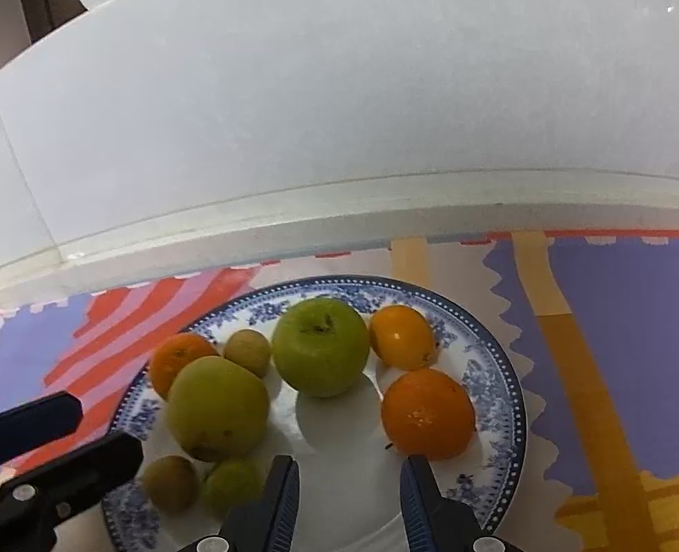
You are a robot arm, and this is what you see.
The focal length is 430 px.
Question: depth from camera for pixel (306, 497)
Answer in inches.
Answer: 6.6 inches

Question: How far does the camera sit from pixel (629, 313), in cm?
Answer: 22.6 centimeters

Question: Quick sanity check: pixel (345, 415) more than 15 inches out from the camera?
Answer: no

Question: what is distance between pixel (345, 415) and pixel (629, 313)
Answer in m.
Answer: 0.191 meters

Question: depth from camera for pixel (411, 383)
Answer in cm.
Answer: 16.9 centimeters

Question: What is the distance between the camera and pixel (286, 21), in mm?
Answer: 239 millimeters

